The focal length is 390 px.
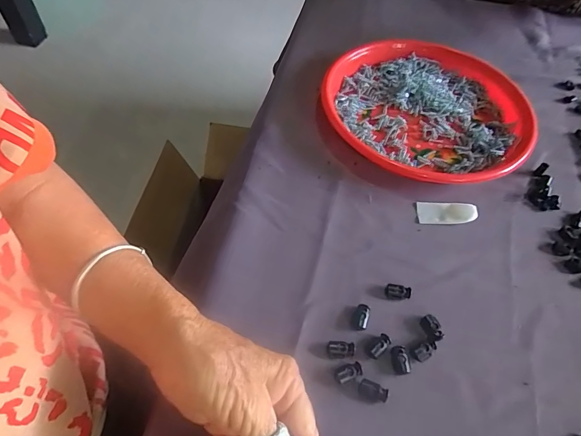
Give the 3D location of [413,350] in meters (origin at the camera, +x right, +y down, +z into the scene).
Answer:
(0.097, 0.105, 0.306)

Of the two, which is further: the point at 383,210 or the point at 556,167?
the point at 556,167

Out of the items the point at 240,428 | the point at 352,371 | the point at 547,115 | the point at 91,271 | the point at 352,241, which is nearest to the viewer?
the point at 240,428

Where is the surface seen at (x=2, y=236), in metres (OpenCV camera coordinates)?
(-0.172, 0.011, 0.233)

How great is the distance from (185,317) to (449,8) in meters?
0.659

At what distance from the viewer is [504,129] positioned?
44.4 cm

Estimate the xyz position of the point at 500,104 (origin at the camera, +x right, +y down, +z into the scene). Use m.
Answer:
(0.256, -0.139, 0.475)

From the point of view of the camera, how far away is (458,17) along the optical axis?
2.087ft

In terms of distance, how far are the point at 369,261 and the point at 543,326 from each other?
0.152 m

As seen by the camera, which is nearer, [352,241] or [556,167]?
[352,241]

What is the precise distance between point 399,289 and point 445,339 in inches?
2.07

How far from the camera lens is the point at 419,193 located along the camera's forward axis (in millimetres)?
399

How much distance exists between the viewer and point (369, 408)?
282mm

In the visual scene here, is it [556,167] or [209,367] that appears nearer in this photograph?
[209,367]

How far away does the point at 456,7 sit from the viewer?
63.8 centimetres

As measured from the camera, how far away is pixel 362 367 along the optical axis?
298mm

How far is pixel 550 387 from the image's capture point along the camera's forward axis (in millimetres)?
300

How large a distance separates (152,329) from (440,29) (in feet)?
2.124

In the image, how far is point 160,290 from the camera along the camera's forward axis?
0.795ft

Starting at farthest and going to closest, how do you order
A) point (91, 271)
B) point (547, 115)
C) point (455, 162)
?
point (547, 115)
point (455, 162)
point (91, 271)

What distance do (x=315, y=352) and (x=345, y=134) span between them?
22.1cm

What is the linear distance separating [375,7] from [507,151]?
35.7 centimetres

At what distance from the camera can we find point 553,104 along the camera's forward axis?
493 mm
